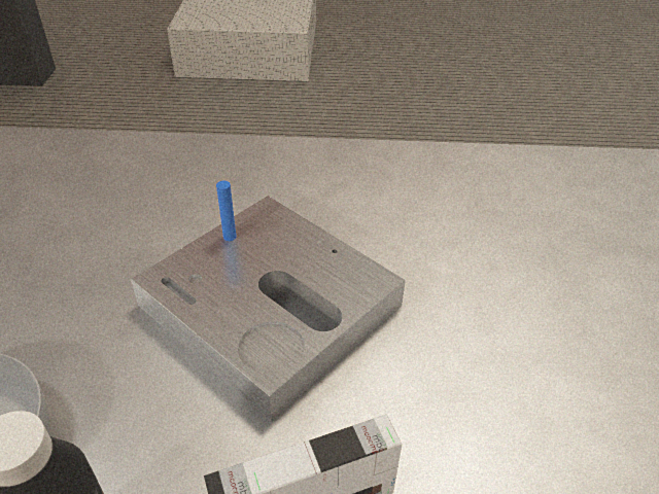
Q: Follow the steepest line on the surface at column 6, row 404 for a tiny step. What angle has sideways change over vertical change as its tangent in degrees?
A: 90 degrees
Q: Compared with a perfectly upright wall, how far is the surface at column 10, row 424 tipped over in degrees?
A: 90 degrees
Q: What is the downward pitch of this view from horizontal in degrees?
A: 42 degrees
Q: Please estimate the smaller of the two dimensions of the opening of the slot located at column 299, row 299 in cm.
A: 3cm
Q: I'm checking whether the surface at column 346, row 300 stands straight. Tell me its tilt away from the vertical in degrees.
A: 90 degrees
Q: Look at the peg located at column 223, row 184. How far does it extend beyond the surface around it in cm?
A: 6cm
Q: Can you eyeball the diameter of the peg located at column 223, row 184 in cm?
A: 1cm
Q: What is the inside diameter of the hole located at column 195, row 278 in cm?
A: 1cm
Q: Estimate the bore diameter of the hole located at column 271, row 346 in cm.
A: 5cm
